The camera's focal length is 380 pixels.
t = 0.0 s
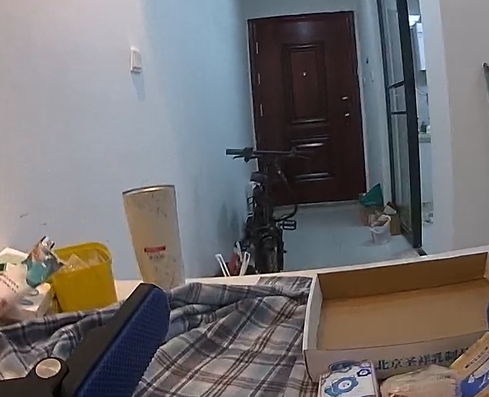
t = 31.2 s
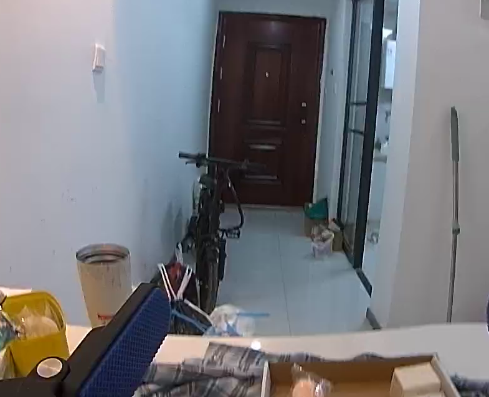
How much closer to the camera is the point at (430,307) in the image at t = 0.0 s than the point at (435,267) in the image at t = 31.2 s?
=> 1190 mm.
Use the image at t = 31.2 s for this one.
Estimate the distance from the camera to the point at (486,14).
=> Approx. 1340 mm.
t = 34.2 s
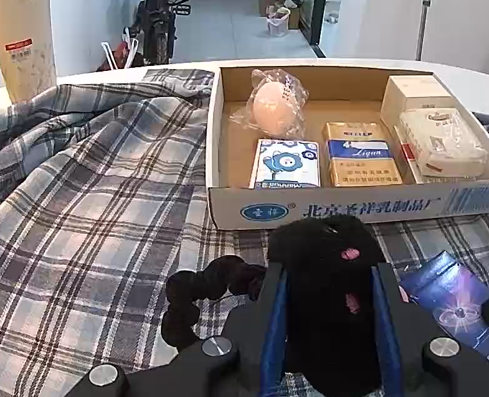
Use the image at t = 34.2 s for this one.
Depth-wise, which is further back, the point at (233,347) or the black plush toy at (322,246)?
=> The black plush toy at (322,246).
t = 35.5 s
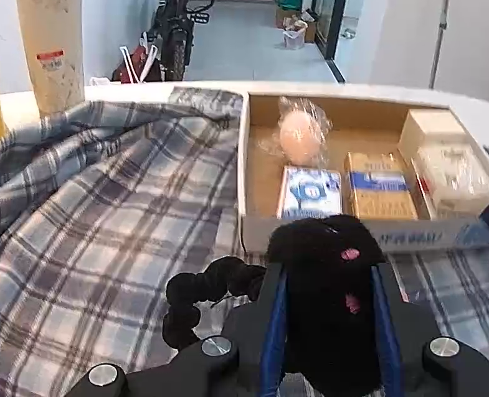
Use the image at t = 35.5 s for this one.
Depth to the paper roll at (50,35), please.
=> Approx. 354 mm.
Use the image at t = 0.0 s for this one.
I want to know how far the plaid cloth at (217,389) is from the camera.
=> Approx. 341 mm.
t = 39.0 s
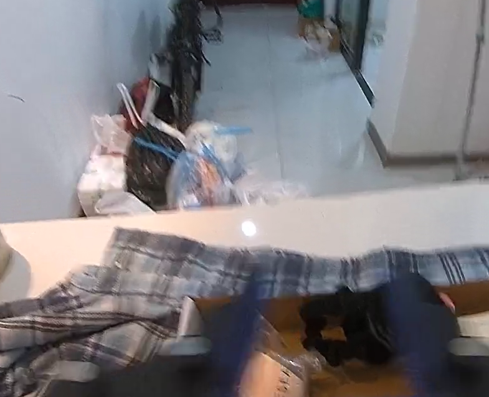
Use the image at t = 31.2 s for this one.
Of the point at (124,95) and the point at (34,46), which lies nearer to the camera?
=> The point at (34,46).
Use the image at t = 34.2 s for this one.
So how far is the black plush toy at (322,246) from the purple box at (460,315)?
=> Approx. 128 mm.
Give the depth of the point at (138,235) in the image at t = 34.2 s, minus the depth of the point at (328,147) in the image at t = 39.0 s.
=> -1465 mm.
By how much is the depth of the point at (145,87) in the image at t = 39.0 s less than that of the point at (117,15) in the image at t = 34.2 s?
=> 726 mm.
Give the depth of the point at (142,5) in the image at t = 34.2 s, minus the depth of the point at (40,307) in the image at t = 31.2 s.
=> 2085 mm.
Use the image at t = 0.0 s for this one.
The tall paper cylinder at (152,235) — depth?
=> Approx. 543 mm.
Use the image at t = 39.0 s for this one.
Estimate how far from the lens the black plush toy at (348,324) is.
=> Approx. 215 mm.
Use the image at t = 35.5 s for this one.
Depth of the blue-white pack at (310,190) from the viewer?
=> Approx. 302 mm.
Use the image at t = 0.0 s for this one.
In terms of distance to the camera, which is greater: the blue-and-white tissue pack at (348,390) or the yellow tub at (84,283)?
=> The yellow tub.
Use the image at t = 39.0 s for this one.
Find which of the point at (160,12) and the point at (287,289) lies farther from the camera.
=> The point at (160,12).
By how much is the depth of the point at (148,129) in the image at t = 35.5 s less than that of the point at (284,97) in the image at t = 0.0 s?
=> 3796 mm.
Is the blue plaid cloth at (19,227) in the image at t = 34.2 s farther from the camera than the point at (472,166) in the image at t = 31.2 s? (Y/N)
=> N.
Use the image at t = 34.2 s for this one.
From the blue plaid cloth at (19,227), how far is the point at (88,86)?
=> Approx. 148 mm.
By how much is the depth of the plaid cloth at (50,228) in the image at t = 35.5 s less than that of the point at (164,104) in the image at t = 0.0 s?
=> 1418 mm.
